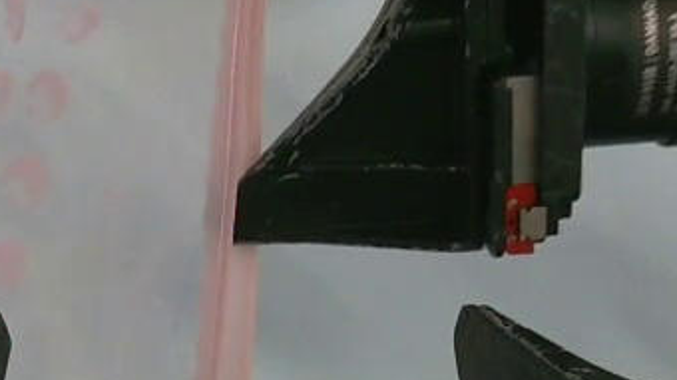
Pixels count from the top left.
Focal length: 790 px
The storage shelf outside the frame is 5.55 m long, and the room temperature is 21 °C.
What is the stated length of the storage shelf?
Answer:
The stated length of the storage shelf is 5.55 m.
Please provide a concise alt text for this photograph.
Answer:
A worn black gripper part extends over a pale surface with a pink strip and pink spots.
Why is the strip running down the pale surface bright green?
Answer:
The strip running down the pale surface is pink, not green.
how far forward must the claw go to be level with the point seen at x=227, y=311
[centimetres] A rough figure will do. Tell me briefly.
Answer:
Approximately 6 centimetres.
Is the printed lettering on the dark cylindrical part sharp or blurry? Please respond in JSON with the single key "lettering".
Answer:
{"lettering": "blurry"}
